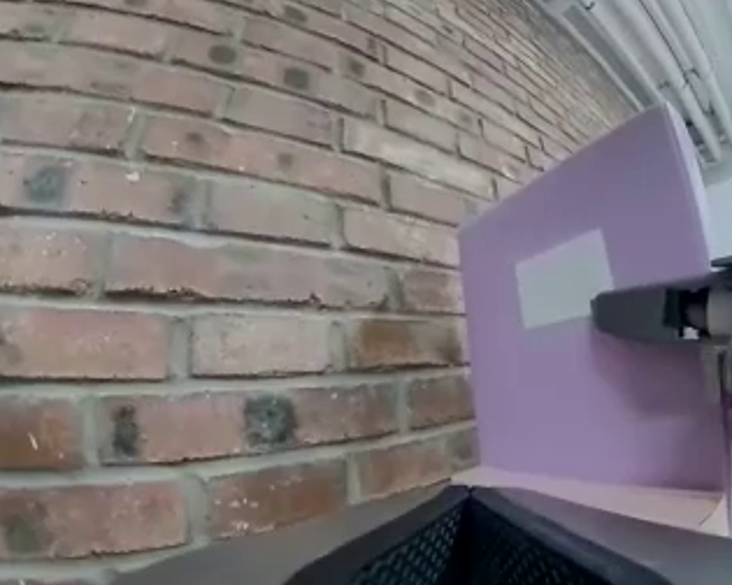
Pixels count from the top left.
<question>Please estimate how far the spot at pixel 412,391 lies from the folder at 586,379. Give it in cm. Leave out the unit.</question>
<answer>17.3</answer>
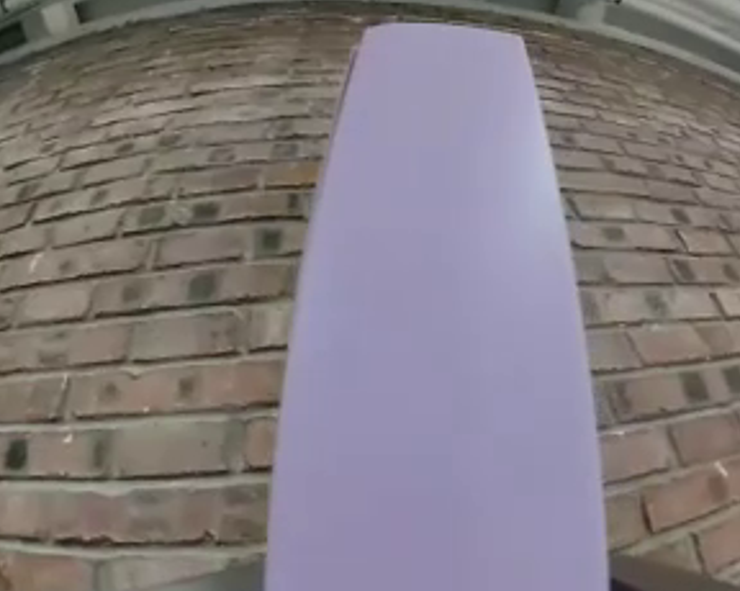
<question>Please estimate how far the folder at 435,366 lies from the spot at pixel 384,363. Give it in cm. Leave out the unit.</question>
<answer>1.0</answer>
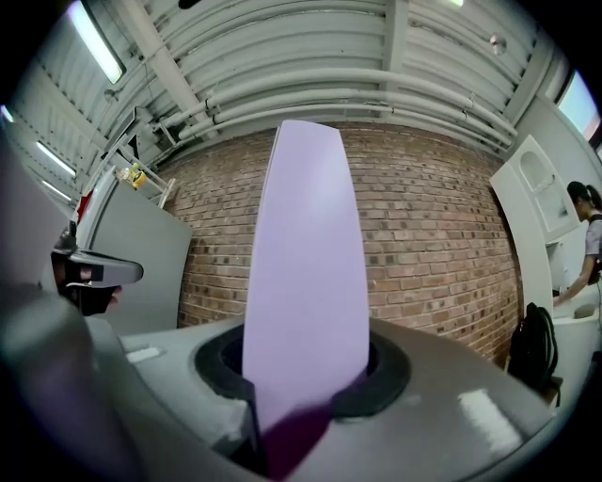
<question>Please estimate how far the folder at 306,283 lies from the spot at pixel 265,298. Give it in cm. Leave out the unit.</question>
<answer>2.1</answer>
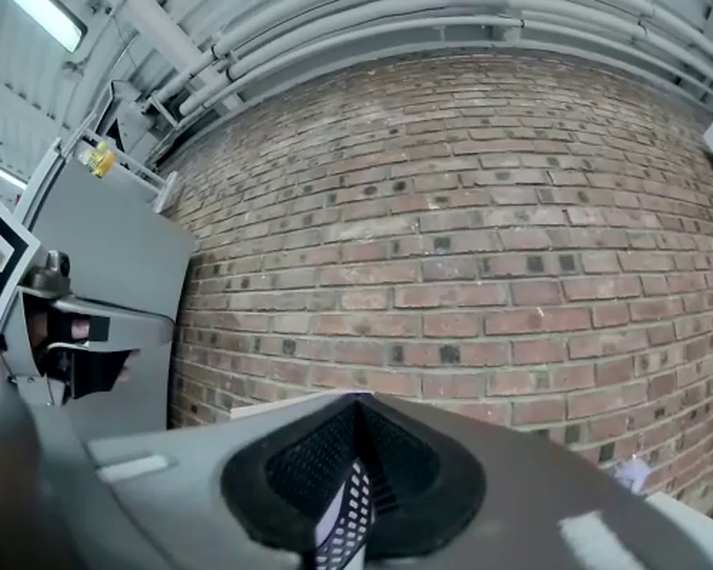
<question>Please estimate how far the spot at pixel 425,185 lies from the spot at pixel 186,160. Give it in cm. Leave out the unit.</question>
<answer>170.2</answer>
